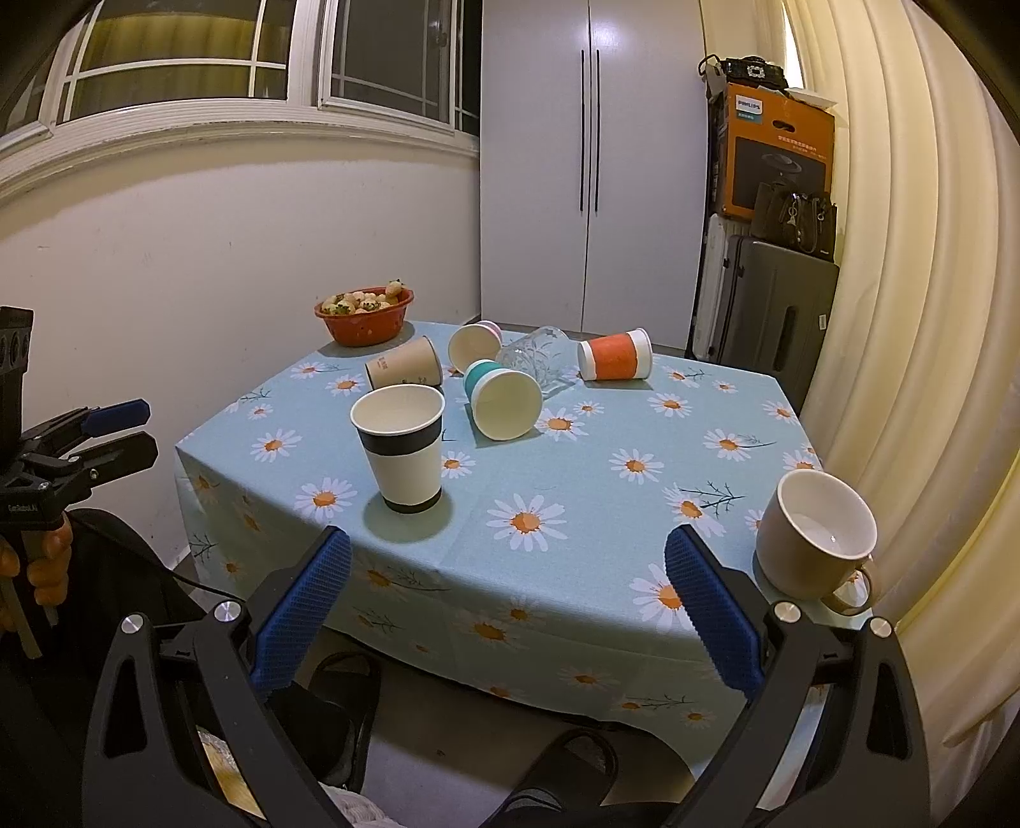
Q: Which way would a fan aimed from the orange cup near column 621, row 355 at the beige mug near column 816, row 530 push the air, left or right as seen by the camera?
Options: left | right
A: right
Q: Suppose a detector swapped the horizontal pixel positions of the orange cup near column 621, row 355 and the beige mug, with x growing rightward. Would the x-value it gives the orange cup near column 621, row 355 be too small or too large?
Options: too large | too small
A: too large
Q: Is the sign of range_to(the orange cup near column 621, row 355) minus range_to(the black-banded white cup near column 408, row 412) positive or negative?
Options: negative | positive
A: positive
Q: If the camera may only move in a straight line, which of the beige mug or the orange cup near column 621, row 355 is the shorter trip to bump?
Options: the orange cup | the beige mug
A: the beige mug
